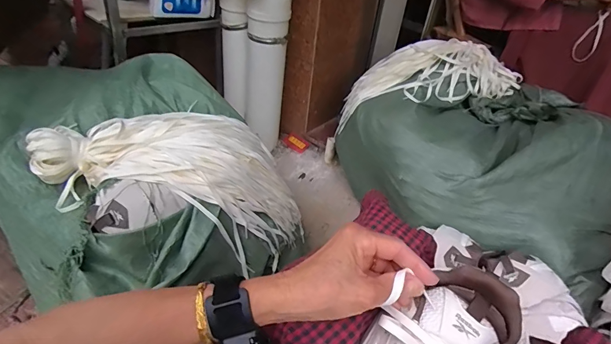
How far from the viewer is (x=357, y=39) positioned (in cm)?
114.1

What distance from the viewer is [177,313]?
295mm

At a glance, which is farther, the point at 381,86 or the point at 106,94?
the point at 381,86

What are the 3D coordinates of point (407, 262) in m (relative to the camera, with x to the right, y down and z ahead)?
(0.092, 0.081, 0.330)

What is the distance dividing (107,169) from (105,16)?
553 millimetres

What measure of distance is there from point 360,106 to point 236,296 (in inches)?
28.21

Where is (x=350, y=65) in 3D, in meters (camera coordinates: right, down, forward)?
(0.144, -0.342, 1.177)

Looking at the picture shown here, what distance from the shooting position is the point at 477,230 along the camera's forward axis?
72.5cm

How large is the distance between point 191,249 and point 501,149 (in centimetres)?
64.8

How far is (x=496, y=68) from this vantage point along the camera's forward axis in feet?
3.091

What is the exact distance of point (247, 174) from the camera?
2.275 feet

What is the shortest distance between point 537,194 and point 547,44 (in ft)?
2.048

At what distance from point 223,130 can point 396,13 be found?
91.6 centimetres

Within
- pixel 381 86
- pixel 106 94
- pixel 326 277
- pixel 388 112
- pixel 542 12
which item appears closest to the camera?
pixel 326 277

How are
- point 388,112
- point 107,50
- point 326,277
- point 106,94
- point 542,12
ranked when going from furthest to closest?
point 107,50 > point 542,12 > point 388,112 > point 106,94 > point 326,277

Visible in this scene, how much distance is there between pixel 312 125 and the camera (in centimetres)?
121.7

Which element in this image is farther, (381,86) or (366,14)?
(366,14)

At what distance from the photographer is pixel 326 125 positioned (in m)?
1.241

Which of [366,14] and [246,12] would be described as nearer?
[246,12]

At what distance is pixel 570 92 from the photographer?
1.077 metres

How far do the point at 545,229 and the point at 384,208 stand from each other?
18.18 inches

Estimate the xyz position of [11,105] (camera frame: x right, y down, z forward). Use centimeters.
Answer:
(-59.5, -13.5, 74.5)

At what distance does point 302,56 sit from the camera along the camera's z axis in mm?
1074
